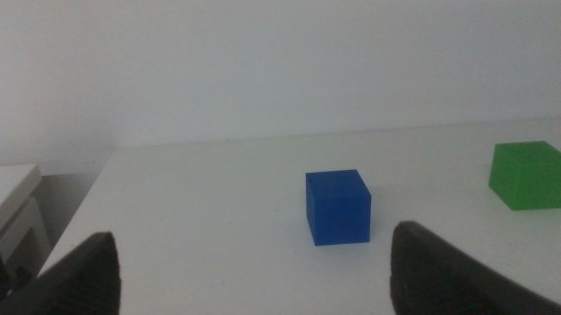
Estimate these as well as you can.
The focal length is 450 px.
the blue cube seen at (338, 208) distance along gripper axis: 258 mm.
L/R of the blue cube seen at (338, 208) w.r.t. gripper: Right.
